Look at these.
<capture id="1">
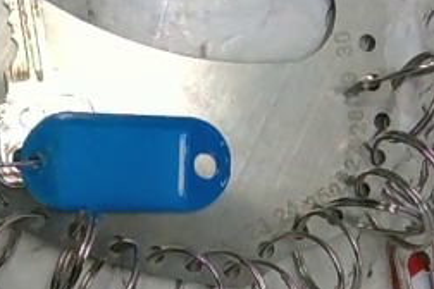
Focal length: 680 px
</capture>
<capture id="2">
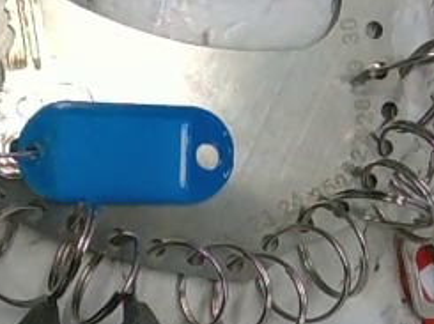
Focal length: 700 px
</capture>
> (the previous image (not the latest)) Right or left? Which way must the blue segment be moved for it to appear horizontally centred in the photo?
Right
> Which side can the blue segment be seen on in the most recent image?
Left
